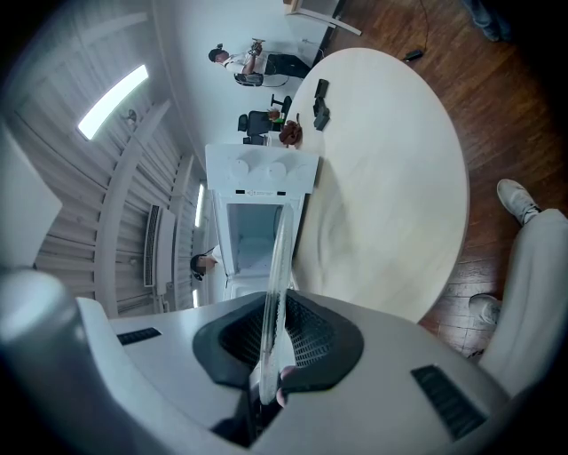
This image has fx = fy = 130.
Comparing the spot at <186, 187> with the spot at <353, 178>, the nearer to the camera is the spot at <353, 178>.
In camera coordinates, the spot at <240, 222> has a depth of 0.63 meters.
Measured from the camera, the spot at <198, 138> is 2.57 meters away.
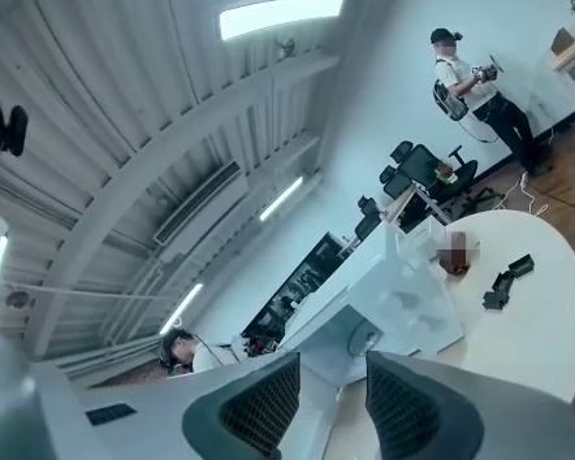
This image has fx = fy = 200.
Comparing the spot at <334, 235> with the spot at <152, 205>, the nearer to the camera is the spot at <152, 205>.
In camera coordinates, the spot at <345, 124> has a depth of 3.11 meters.
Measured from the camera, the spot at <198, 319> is 3.93 meters away.
